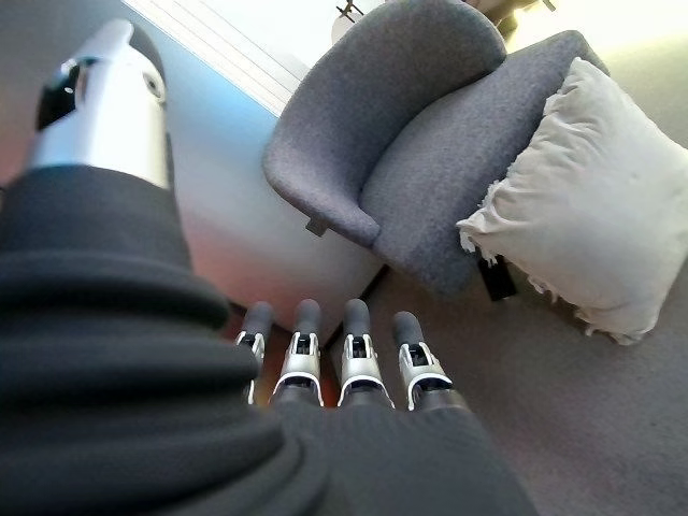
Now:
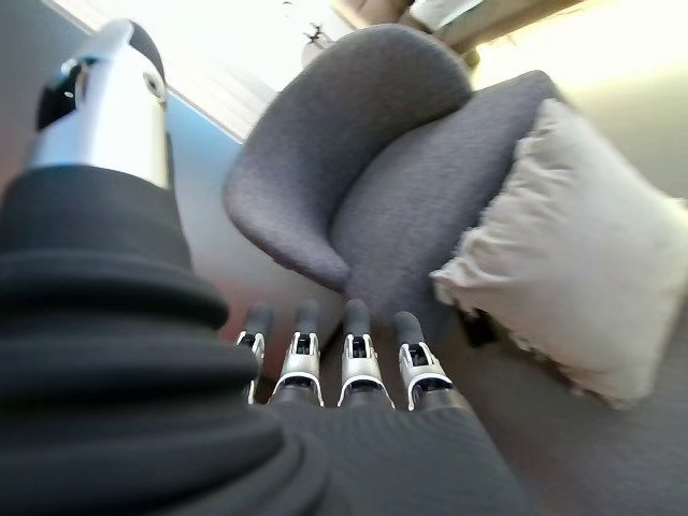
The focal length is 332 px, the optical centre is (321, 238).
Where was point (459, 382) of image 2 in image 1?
[480, 332]
